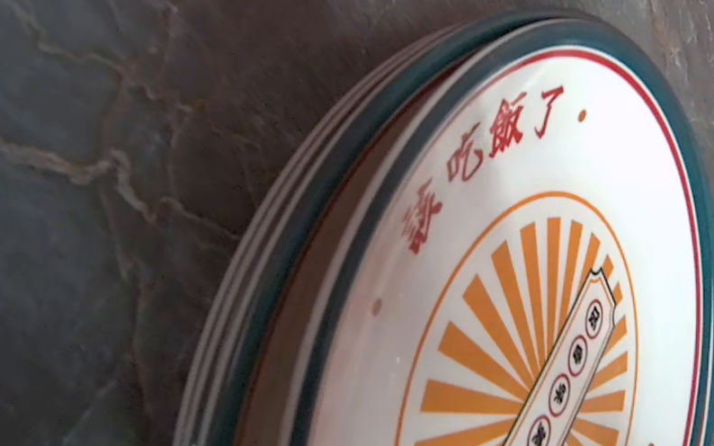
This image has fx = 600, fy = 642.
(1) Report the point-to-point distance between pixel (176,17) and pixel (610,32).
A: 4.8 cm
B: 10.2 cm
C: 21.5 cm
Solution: B
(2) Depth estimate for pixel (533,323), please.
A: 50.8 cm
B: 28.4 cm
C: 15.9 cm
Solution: C
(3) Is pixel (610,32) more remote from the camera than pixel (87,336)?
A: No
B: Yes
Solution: B
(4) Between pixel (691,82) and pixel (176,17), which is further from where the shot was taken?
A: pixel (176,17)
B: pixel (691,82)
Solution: B
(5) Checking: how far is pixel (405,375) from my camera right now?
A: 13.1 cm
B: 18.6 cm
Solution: A
